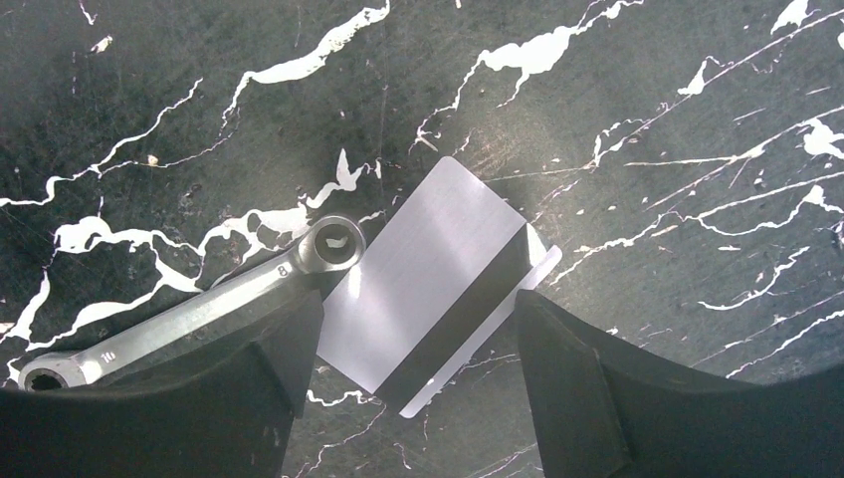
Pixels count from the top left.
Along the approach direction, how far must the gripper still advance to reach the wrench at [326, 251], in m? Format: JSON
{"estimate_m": 0.013}
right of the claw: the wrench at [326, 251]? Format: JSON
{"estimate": false}
